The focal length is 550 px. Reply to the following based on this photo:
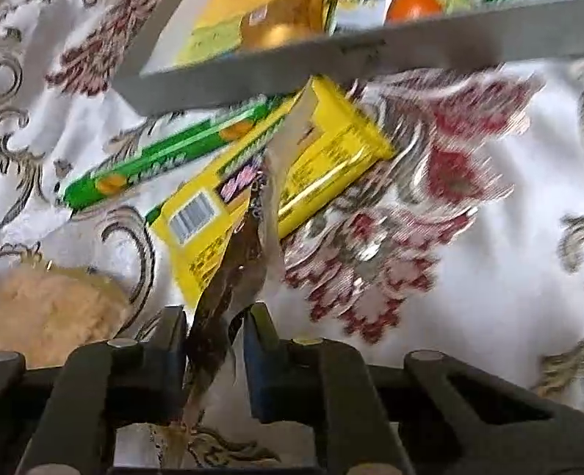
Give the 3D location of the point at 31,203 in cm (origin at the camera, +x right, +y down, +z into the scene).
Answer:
(-16.4, -2.0, 32.0)

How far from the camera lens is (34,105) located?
0.435m

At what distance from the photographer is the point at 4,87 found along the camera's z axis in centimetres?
42.5

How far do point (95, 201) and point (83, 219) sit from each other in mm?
29

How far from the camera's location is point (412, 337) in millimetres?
193

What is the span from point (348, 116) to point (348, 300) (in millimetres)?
78

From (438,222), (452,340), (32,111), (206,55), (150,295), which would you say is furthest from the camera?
(32,111)

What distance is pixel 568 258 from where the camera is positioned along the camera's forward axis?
0.599 feet

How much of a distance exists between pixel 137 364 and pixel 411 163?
16.1cm

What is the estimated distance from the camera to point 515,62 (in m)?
0.229

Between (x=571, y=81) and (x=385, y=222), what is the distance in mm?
103

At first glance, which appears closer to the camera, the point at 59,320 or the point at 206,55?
the point at 59,320

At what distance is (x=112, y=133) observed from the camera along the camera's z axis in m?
0.363

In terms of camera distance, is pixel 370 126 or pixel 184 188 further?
pixel 184 188

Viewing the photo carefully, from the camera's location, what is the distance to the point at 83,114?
377 mm

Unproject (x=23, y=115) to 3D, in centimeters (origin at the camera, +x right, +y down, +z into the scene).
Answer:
(-23.0, -10.4, 42.5)

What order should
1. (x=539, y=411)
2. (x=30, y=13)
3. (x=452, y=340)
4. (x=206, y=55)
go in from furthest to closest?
(x=30, y=13) → (x=206, y=55) → (x=452, y=340) → (x=539, y=411)

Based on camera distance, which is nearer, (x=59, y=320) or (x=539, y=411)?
(x=539, y=411)

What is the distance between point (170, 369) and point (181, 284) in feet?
0.485

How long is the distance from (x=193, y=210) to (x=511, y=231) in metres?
0.139

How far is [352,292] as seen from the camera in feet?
0.707

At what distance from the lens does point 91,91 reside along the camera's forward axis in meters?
0.394

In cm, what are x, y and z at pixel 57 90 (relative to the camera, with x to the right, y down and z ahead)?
(-20.8, -13.0, 44.7)
